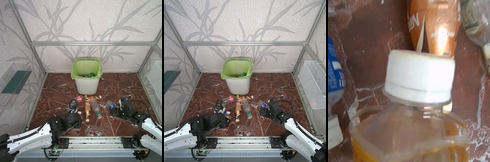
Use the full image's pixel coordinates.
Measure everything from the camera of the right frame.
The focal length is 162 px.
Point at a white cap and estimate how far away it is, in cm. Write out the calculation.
Location: (420, 78)
Edge pixels: (386, 73), (452, 83)
Apparent size = √((452 - 386)² + (83 - 73)²) = 67 px
Real size ≈ 3.3 cm
Depth = focal length × real size / apparent size = 162 × 3.3 / 67 = 8.0 cm
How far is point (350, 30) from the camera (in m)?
0.18
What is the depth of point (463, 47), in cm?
22.8
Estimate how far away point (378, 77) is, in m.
0.19
